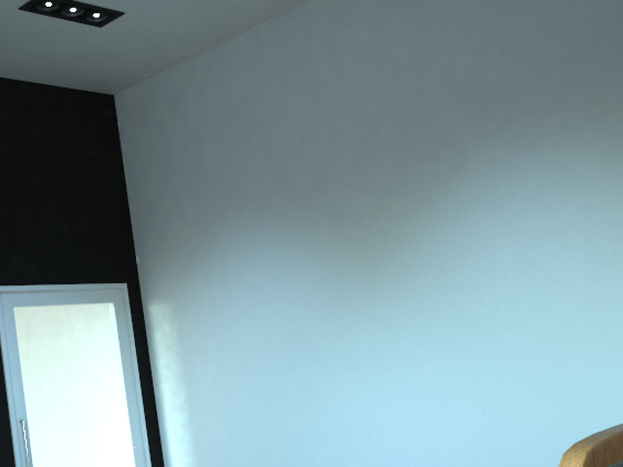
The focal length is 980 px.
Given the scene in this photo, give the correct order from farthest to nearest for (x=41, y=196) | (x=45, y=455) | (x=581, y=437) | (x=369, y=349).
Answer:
(x=41, y=196) → (x=45, y=455) → (x=369, y=349) → (x=581, y=437)

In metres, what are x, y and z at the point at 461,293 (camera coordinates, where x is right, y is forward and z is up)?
(0.89, 5.91, -0.36)

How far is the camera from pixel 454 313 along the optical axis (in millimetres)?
5940

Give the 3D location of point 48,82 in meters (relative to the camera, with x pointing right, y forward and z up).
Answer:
(-2.00, 7.41, 1.14)

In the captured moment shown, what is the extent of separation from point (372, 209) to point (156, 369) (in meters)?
2.37

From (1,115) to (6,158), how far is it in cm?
32

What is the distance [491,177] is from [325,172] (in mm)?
1222

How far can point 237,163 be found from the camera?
7087mm

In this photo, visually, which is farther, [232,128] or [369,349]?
[232,128]

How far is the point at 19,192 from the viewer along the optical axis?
703 centimetres

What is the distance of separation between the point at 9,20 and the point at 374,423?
3456 mm

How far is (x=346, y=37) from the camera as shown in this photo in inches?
256

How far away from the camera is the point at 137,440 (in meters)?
7.37

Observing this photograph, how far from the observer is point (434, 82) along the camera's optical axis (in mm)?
6073

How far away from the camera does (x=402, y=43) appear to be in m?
6.23

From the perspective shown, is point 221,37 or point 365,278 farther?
point 221,37

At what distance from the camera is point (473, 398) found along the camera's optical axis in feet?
19.2

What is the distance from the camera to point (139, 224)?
774 cm

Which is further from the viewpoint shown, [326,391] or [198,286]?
[198,286]

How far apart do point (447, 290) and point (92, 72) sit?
323 centimetres

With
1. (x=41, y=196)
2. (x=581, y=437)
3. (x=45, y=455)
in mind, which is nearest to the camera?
(x=581, y=437)

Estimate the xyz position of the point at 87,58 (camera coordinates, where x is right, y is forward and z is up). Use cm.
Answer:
(-161, 706, 126)

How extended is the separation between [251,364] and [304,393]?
0.52m
